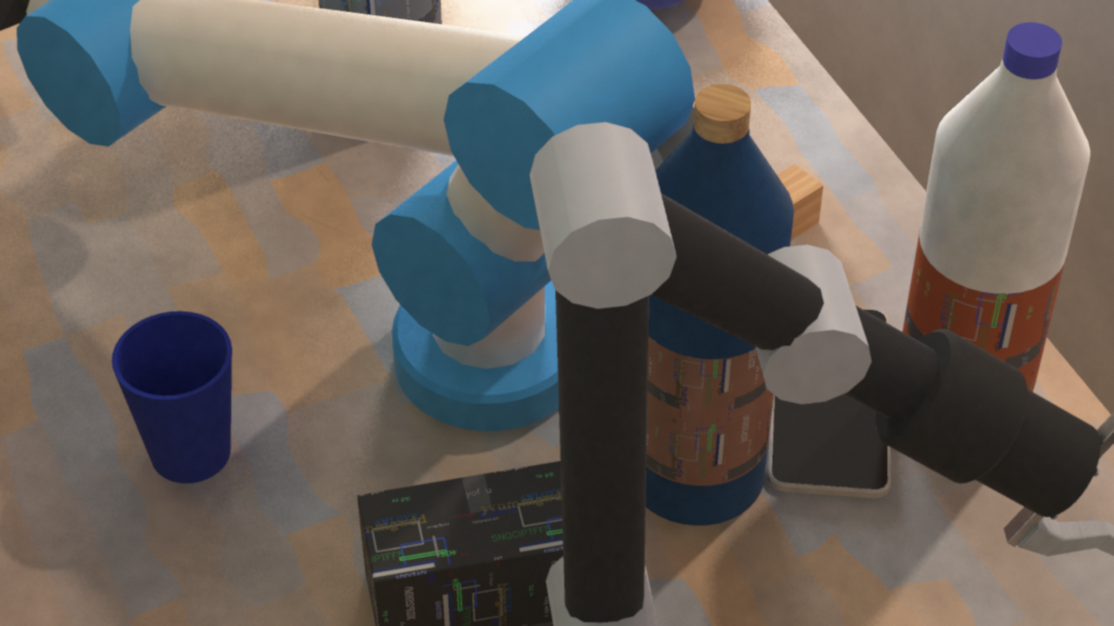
Checking: how far is the box seen at (x=464, y=549) from my camera right now in cm?
125
Does a 10 cm opening suffice to grasp the cup seen at (x=174, y=367) across its width?
yes
How long is the cup seen at (x=174, y=367) please in cm?
11
What distance separates the cup seen at (x=174, y=367) from the bottle seen at (x=1001, y=207) in cm?
52
